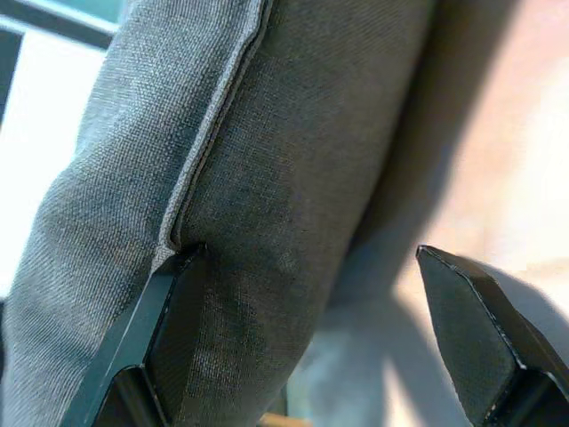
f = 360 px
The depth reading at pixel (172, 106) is 10 centimeters.
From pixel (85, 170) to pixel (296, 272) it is 7 centimeters.
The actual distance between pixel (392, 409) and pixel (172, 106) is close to 14 centimeters.
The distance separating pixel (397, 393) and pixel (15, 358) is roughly 13 centimeters.
